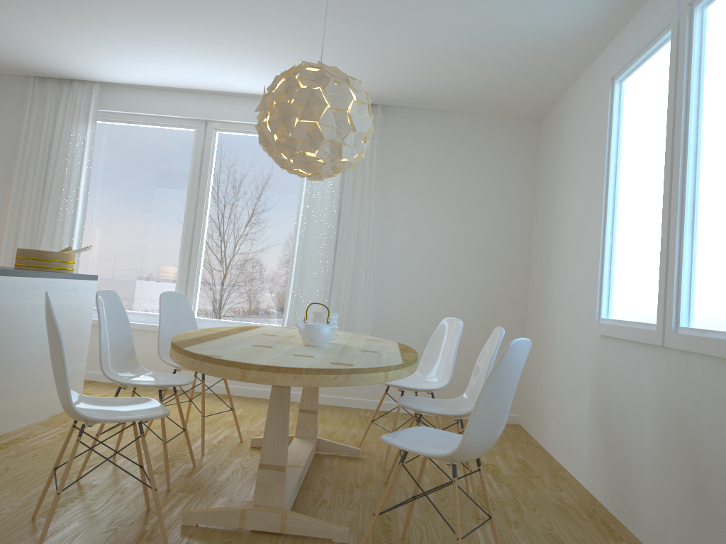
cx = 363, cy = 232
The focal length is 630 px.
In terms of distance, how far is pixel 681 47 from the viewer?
2.80m

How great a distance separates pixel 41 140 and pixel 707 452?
224 inches

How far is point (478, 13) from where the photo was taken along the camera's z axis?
369 cm

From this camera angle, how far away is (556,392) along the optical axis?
174 inches

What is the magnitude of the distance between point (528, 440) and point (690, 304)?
256cm

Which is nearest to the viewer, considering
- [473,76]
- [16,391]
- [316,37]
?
[16,391]

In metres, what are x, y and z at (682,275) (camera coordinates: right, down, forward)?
(1.34, 0.18, 2.64)

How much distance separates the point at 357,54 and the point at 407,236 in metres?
1.78

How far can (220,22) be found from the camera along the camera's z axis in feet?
13.7

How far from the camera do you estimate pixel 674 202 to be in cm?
273

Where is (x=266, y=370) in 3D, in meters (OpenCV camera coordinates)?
(-0.34, 0.48, 2.19)

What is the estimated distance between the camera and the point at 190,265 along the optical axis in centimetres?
573

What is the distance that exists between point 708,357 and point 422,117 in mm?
3725

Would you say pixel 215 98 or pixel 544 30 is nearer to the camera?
pixel 544 30

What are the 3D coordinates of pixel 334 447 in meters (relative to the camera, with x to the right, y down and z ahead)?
(-0.18, 1.32, 3.84)

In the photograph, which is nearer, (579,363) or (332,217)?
(579,363)

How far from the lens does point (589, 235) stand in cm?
400

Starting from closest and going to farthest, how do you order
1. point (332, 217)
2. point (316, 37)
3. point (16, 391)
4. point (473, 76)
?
point (16, 391), point (316, 37), point (473, 76), point (332, 217)

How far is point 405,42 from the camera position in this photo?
4.21 metres

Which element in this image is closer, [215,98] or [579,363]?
[579,363]

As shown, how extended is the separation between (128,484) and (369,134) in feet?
6.84

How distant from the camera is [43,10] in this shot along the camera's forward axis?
426 cm

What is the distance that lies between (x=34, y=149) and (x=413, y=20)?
3865mm
